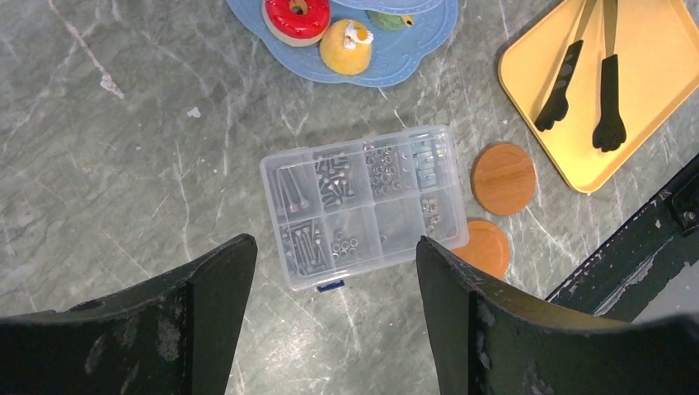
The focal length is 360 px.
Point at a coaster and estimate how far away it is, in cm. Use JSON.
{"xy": [503, 178], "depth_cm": 44.0}
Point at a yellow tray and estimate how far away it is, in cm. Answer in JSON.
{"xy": [656, 28], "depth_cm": 49.6}
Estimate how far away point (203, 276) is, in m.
0.096
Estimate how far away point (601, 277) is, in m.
0.487
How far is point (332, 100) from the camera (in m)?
0.393
